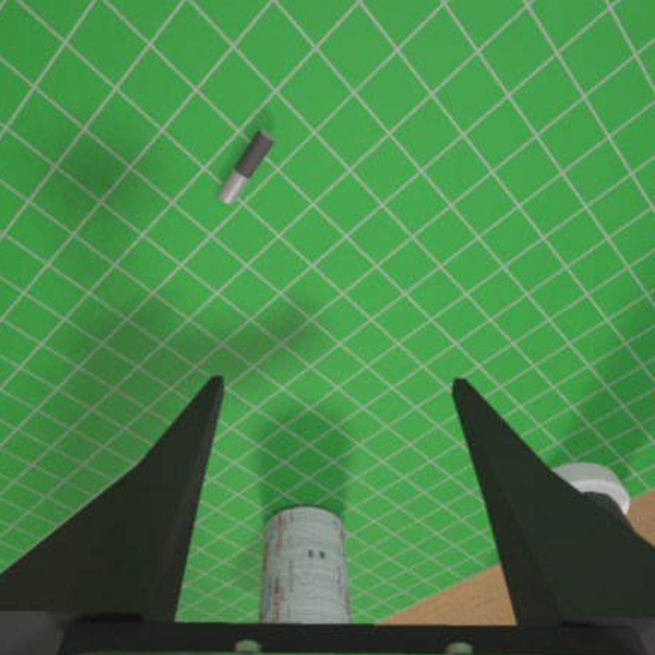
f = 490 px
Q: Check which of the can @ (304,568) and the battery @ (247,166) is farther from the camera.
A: can
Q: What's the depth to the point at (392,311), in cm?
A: 33
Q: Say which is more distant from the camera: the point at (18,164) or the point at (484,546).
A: point at (484,546)
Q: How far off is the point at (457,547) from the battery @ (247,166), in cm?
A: 42
